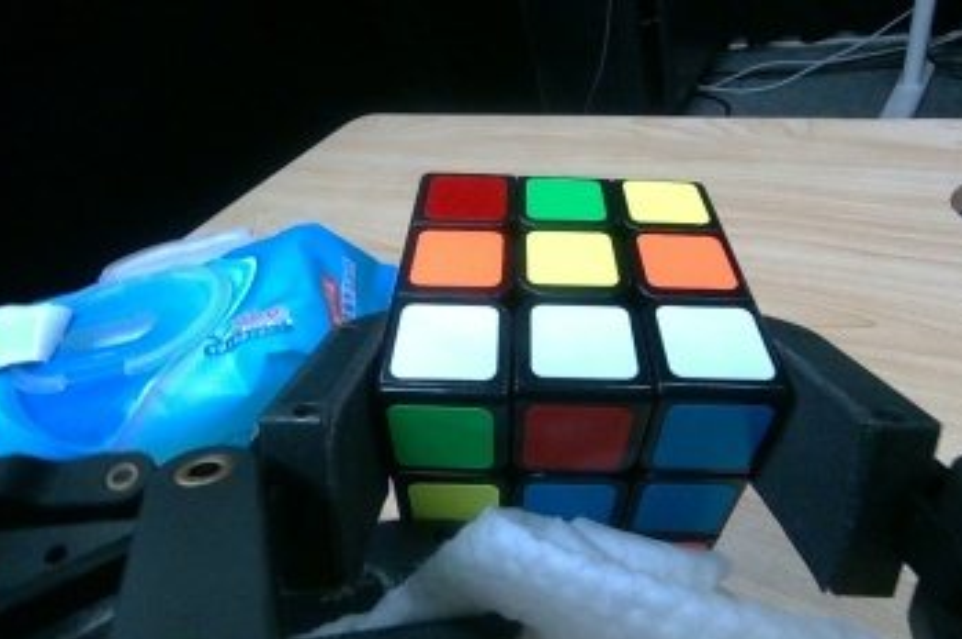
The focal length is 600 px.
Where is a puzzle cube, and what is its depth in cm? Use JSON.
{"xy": [585, 359], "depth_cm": 7.5}
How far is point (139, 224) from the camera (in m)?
0.791
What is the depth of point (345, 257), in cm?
31.2
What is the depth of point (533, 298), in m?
0.083
